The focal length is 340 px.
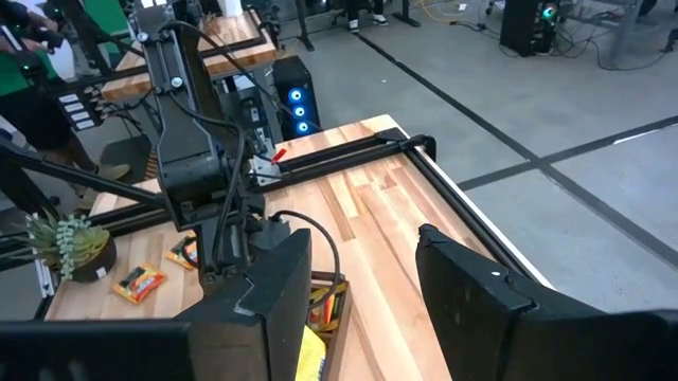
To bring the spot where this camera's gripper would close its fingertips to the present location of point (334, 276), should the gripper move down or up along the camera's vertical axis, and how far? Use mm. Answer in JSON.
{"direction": "down", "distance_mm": 105}

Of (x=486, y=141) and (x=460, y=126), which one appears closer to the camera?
(x=486, y=141)

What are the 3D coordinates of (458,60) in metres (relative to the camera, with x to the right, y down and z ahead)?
(1.198, -1.255, 3.400)

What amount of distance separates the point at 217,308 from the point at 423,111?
2808 millimetres

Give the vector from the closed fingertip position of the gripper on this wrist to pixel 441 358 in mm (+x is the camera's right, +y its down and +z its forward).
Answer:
(122, 198, 327)

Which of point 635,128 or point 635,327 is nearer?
point 635,327

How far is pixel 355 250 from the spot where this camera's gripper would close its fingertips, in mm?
493

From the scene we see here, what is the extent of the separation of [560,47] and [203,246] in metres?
3.90

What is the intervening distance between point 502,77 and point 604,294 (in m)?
2.17

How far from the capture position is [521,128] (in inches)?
92.02

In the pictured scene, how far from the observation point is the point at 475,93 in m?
2.82

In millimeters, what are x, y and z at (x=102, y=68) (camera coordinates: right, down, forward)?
(-1058, -539, 1544)

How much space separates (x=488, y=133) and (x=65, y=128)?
2.44m

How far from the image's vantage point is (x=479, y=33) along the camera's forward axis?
154.81 inches

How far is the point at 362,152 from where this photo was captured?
2.605 ft

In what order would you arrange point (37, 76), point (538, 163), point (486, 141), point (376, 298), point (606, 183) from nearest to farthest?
point (376, 298) < point (37, 76) < point (606, 183) < point (538, 163) < point (486, 141)

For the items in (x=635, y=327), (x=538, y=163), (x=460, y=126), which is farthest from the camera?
(x=460, y=126)

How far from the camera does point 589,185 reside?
1.83 metres

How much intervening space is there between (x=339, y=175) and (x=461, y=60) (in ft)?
10.31

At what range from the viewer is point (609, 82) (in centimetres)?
263.7

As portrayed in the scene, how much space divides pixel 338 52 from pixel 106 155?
2715 millimetres

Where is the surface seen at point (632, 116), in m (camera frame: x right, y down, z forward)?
(1.953, -0.467, 2.254)

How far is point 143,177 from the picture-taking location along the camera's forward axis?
2364mm

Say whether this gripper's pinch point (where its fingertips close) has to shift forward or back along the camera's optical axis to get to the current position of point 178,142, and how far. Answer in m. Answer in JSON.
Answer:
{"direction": "forward", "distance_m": 0.268}

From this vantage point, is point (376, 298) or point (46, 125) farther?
point (46, 125)

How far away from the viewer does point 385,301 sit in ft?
1.67

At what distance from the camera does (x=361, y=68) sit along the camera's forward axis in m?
3.64
